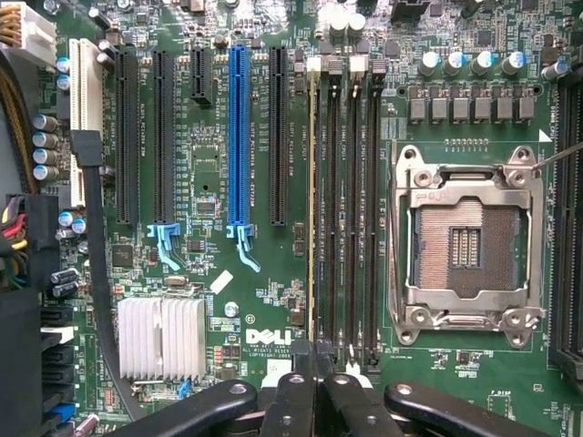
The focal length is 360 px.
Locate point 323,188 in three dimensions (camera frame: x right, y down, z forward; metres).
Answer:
(0.017, -0.018, 0.185)

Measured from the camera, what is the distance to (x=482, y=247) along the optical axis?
0.18m

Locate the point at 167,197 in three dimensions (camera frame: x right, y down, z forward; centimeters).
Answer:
(-6.4, -1.4, 18.7)

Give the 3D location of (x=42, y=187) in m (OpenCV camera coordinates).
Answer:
(-0.139, -0.020, 0.198)

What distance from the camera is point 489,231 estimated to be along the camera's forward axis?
179 mm

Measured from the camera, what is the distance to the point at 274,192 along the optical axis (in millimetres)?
183

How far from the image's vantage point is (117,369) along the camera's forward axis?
193 mm

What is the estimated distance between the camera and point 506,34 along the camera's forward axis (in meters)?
0.18

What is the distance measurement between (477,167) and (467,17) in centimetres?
7.6

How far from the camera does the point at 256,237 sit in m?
0.19

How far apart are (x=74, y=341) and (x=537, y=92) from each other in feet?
0.93

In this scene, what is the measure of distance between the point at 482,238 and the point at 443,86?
0.261ft

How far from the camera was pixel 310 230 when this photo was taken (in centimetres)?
18.3

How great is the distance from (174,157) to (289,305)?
0.10 meters

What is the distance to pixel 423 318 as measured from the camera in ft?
0.59

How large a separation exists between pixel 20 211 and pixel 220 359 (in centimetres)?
12.6

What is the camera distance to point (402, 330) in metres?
0.18
